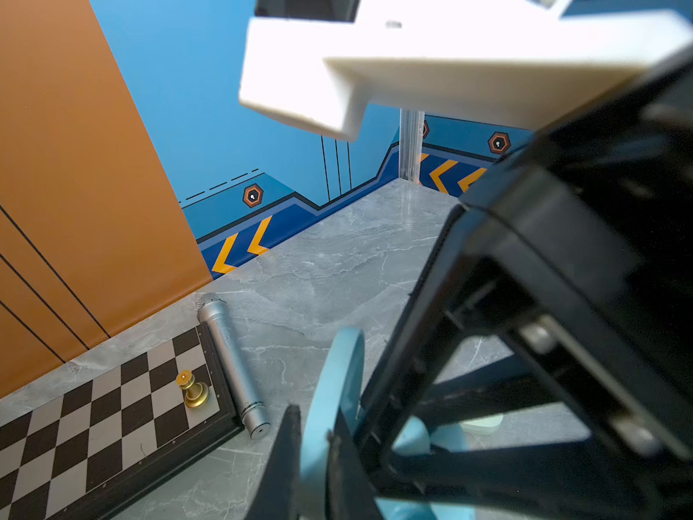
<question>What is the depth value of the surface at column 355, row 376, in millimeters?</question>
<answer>Looks like 111 millimeters.</answer>
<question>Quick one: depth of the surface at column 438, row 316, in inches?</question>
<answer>Close to 2.5 inches.</answer>
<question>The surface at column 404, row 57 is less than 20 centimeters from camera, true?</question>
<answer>Yes.</answer>
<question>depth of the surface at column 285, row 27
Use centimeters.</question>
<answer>It's about 6.8 centimeters away.</answer>
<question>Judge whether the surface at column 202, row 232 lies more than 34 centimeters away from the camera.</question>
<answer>Yes.</answer>
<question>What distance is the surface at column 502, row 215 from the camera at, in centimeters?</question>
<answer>It's about 5.3 centimeters away.</answer>
